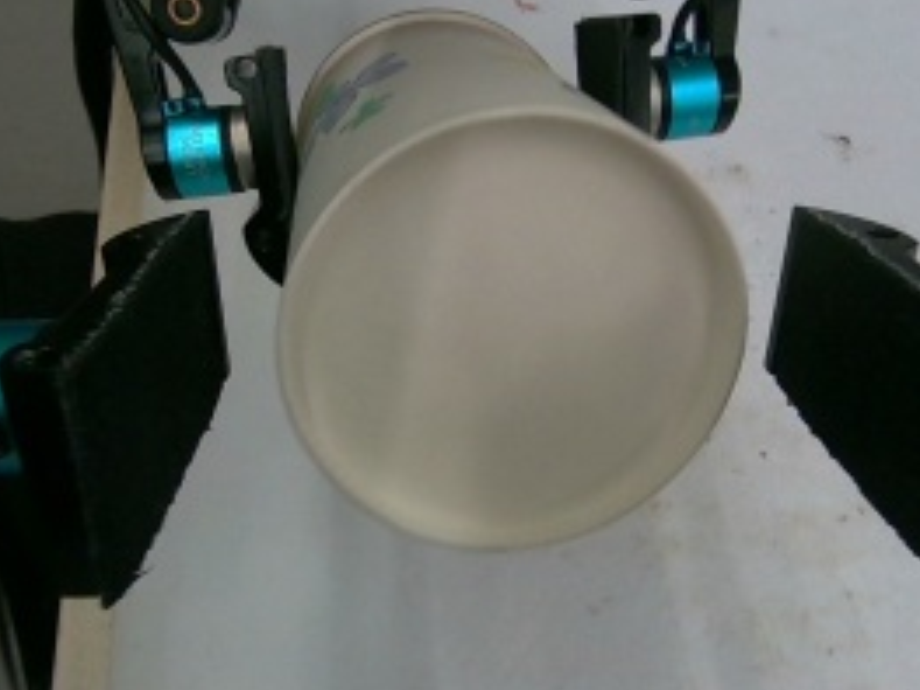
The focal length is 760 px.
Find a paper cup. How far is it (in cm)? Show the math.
Position in the image: (512, 313)
Edges: (292, 262), (744, 308)
Span in pixels = √((744 - 292)² + (308 - 262)²) = 454 px
Actual span ≈ 5.0 cm
Distance = focal length × actual span / span in pixels = 760 × 5.0 / 454 = 8.4 cm
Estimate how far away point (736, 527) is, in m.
0.212
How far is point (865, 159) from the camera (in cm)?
28.8
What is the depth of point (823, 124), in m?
0.296
